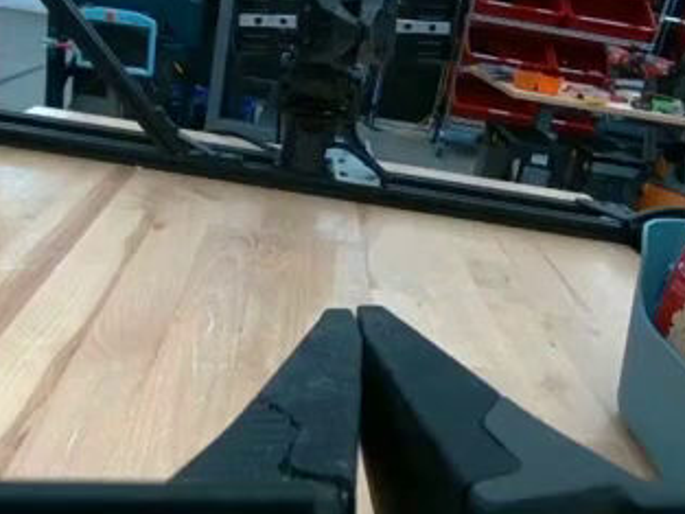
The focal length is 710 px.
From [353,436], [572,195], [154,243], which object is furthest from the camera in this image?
[572,195]

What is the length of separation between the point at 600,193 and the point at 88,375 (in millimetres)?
2842

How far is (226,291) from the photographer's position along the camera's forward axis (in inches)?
19.97

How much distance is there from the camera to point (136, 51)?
8.545 ft

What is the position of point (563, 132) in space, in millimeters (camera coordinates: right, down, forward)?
(933, -535, 3073)

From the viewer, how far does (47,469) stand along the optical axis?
317 mm

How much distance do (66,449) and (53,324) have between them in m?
0.113

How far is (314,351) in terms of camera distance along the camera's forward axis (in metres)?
0.089

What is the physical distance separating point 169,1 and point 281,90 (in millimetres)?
2104

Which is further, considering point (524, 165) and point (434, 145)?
point (434, 145)

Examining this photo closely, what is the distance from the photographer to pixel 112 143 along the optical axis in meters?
0.720

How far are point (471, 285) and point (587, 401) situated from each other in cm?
15.5

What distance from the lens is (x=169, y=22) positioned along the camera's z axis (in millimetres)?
2614

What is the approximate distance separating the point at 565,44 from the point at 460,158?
2.568ft

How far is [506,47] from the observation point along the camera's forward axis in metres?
3.655

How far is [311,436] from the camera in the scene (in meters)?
0.066

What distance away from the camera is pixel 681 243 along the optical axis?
434mm

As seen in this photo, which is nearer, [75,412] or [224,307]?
[75,412]

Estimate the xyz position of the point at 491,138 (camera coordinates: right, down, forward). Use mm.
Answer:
(646, -523, 3149)

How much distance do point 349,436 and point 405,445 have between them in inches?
0.49

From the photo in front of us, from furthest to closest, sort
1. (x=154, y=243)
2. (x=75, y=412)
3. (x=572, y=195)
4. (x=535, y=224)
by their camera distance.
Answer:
1. (x=572, y=195)
2. (x=535, y=224)
3. (x=154, y=243)
4. (x=75, y=412)

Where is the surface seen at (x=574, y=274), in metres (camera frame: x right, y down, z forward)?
(0.208, 0.015, 0.661)

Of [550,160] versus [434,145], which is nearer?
[550,160]
